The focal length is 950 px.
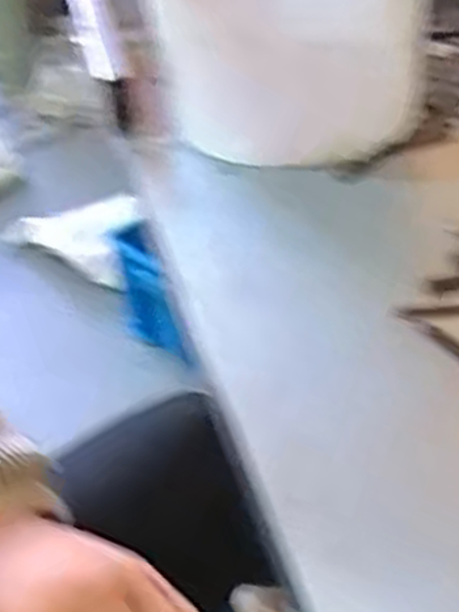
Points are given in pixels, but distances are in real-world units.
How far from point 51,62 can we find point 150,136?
2.037 meters

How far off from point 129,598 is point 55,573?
2.6cm

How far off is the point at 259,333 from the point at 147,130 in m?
0.229

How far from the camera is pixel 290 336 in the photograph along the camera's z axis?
0.466 meters

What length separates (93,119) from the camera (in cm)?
253.7

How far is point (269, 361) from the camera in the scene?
451mm

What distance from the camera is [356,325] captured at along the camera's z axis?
0.467 meters

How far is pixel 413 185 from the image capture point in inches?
22.00

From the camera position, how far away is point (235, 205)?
56.4 centimetres

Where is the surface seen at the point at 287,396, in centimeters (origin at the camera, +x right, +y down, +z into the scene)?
(2.6, 4.1, 42.8)

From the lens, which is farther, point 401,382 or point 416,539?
point 401,382

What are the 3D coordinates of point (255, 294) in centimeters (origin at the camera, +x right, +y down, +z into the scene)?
(1.4, -0.5, 49.2)

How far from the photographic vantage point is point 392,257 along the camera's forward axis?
0.503 meters

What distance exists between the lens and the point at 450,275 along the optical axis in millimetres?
485

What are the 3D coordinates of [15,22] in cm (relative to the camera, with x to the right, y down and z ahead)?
(-55.6, -73.7, 269.8)

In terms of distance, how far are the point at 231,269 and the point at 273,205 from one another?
0.069 m

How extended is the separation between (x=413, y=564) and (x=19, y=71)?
2.548m

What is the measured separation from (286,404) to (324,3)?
227 mm

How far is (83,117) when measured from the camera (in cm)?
253.5
